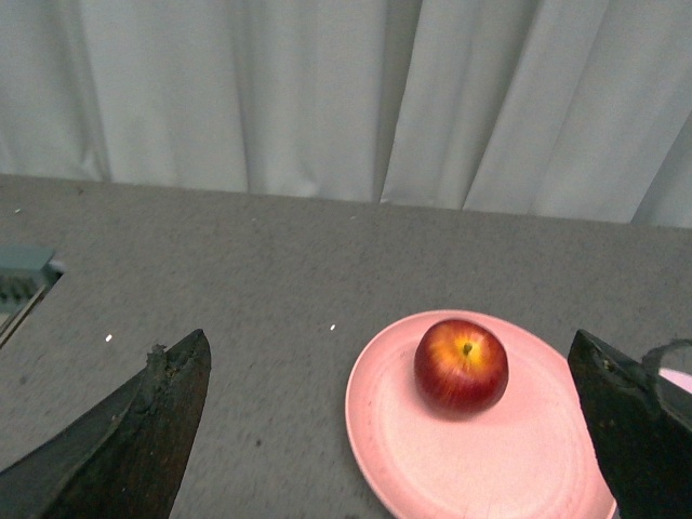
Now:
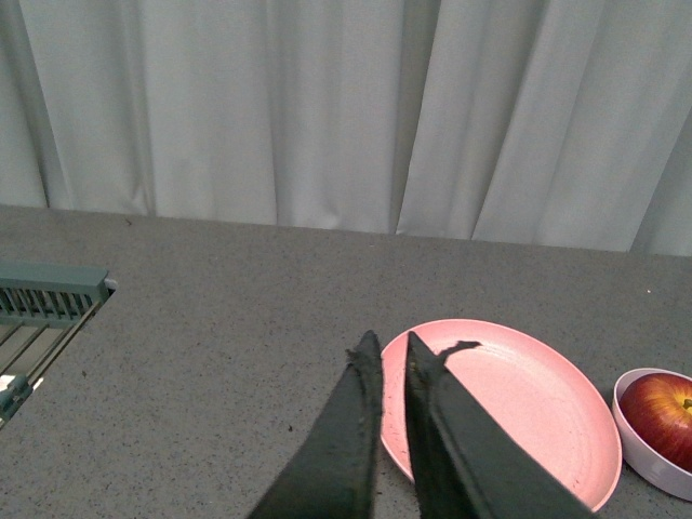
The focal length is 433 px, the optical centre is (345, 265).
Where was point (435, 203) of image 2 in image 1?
[423, 170]
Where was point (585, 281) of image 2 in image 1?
[583, 258]
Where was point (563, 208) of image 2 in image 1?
[564, 176]
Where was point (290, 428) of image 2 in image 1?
[258, 442]
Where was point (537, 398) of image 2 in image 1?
[531, 401]
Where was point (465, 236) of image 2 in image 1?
[456, 205]
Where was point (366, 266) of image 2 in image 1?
[346, 242]
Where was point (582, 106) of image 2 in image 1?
[594, 61]
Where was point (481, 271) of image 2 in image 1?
[472, 248]
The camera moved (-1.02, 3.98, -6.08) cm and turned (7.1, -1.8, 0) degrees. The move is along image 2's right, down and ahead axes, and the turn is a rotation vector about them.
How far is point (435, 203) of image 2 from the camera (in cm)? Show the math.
Same point in image 1: (423, 170)
Lens distortion: small
Without the rotation = (423, 170) rotated by (-7.1, 1.8, 0) degrees = (436, 225)
Shift in y = 225 − 203 = 22 px
Pixels from centre = 225 − 265 = -40 px
Depth = (focal length × move down − pixels from centre × move ahead) ÷ shift = (433 × 3.98 − (-40) × (-6.08)) ÷ 22 = (1723.34 − 243.2) ÷ 22 = 1480.14 ÷ 22 = 67.3 cm
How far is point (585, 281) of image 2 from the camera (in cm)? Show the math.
Same point in image 1: (583, 258)
Lens distortion: small
Without the rotation = (583, 258) rotated by (-7.1, 1.8, 0) degrees = (602, 312)
Shift in y = 312 − 281 = 31 px
Pixels from centre = 312 − 265 = 47 px
Depth = (focal length × move down − pixels from centre × move ahead) ÷ shift = (433 × 3.98 − 47 × (-6.08)) ÷ 31 = (1723.34 − (-285.76)) ÷ 31 = 2009.1 ÷ 31 = 64.8 cm
